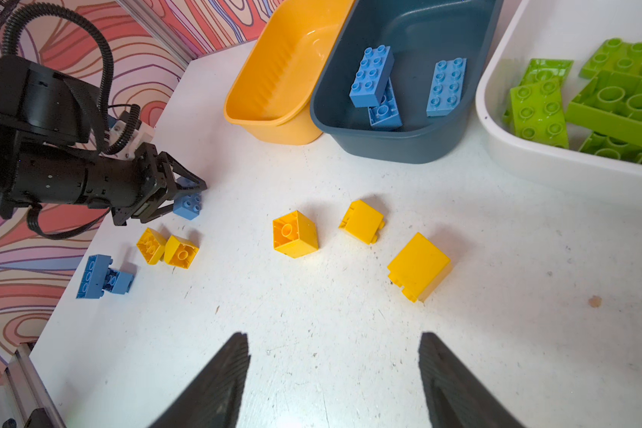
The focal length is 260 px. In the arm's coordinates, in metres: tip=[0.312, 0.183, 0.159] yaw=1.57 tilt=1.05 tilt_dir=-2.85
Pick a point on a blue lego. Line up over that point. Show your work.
Blue lego: pixel (386, 120)
Spot straight below the gripper: (407, 351)
Gap right in the image ~ 0.017 m (as if seen from straight overhead; perspective puts the point's pixel left of the landing spot)
Gap up in the image ~ 0.205 m
Image right, in the arm's axes = (cos(yaw), sin(yaw)) = (cos(1.57), sin(1.57)) = (0.001, 1.000)
Image up, in the arm's axes = (-sin(yaw), cos(yaw)) = (-1.000, 0.001)
Move = gap right * image right + gap up * image up = 0.017 * (0.001, 1.000) + 0.205 * (-1.000, 0.001) = (-0.205, 0.017) m
New position = tip + move = (0.312, 0.183) + (-0.205, 0.017) = (0.107, 0.200) m
Length of the move = sqrt((-0.205)**2 + 0.017**2) = 0.206 m
Lined up before the move (within 0.02 m)? 0.206 >= 0.02, so no
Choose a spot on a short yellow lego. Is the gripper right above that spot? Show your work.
Short yellow lego: pixel (362, 221)
Spot straight below the gripper: (407, 351)
Gap right in the image ~ -0.021 m
Gap up in the image ~ 0.102 m
Image right, in the arm's axes = (cos(yaw), sin(yaw)) = (cos(1.57), sin(1.57)) = (0.001, 1.000)
Image up, in the arm's axes = (-sin(yaw), cos(yaw)) = (-1.000, 0.001)
Move = gap right * image right + gap up * image up = -0.021 * (0.001, 1.000) + 0.102 * (-1.000, 0.001) = (-0.102, -0.021) m
New position = tip + move = (0.312, 0.183) + (-0.102, -0.021) = (0.210, 0.162) m
Length of the move = sqrt((-0.102)**2 + (-0.021)**2) = 0.104 m
Lined up (within 0.02 m)? 0.104 >= 0.02, so no
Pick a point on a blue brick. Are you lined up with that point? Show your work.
Blue brick: pixel (378, 60)
Spot straight below the gripper: (407, 351)
Gap right in the image ~ 0.023 m (as if seen from straight overhead; perspective puts the point's pixel left of the landing spot)
Gap up in the image ~ 0.266 m
Image right, in the arm's axes = (cos(yaw), sin(yaw)) = (cos(1.57), sin(1.57)) = (0.001, 1.000)
Image up, in the arm's axes = (-sin(yaw), cos(yaw)) = (-1.000, 0.001)
Move = gap right * image right + gap up * image up = 0.023 * (0.001, 1.000) + 0.266 * (-1.000, 0.001) = (-0.266, 0.023) m
New position = tip + move = (0.312, 0.183) + (-0.266, 0.023) = (0.046, 0.206) m
Length of the move = sqrt((-0.266)**2 + 0.023**2) = 0.267 m
Lined up (within 0.02 m)? 0.267 >= 0.02, so no
